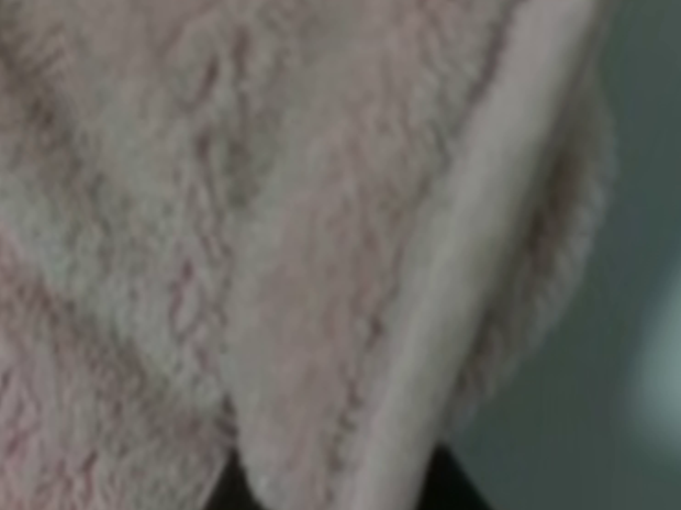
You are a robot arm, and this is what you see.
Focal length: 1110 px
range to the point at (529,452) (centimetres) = 13.9
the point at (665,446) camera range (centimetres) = 13.7
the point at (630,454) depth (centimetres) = 13.8
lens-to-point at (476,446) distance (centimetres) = 14.0
